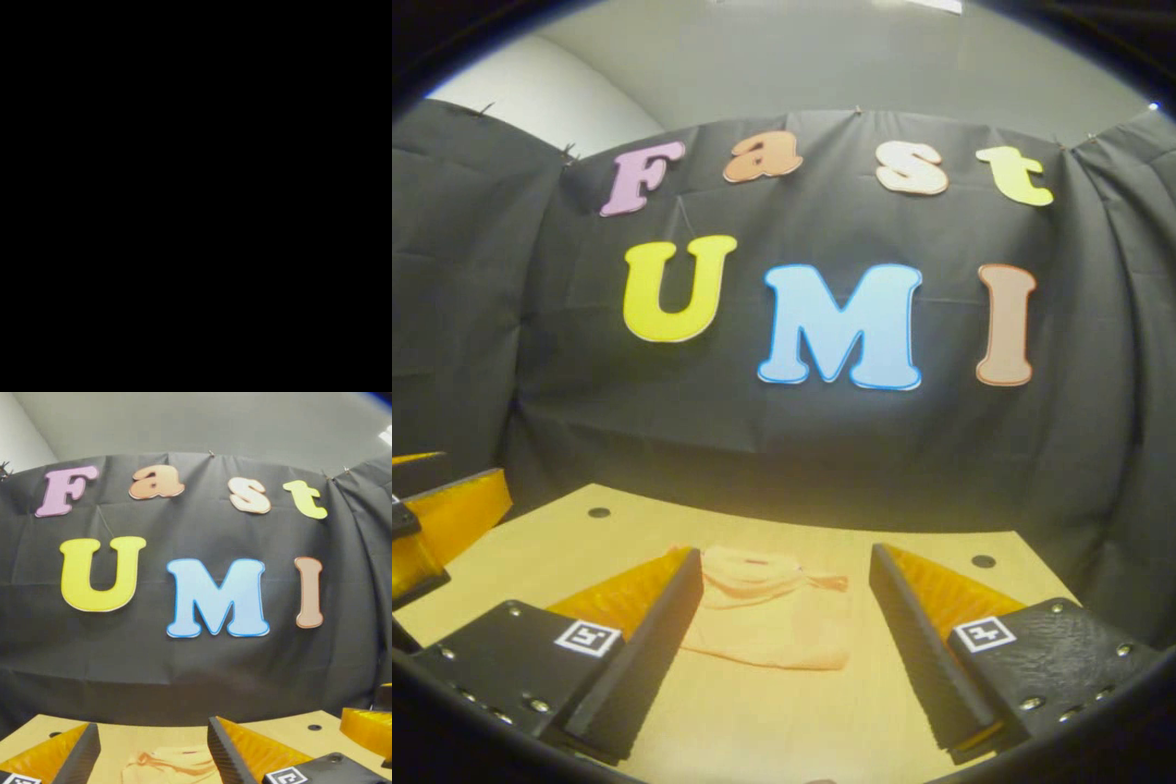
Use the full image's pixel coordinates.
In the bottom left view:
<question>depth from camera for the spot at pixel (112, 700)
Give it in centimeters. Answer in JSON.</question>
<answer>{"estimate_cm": 68.5}</answer>
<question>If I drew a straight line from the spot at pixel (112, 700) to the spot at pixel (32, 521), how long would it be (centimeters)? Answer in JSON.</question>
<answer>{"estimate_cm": 90.0}</answer>
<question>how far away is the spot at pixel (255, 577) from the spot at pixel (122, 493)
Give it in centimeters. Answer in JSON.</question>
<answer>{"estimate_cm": 63.4}</answer>
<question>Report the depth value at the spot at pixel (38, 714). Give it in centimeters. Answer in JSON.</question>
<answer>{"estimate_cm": 61.1}</answer>
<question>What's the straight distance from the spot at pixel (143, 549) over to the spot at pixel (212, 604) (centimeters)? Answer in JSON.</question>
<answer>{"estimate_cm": 32.4}</answer>
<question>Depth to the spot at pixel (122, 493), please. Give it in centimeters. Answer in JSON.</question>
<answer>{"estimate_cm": 84.7}</answer>
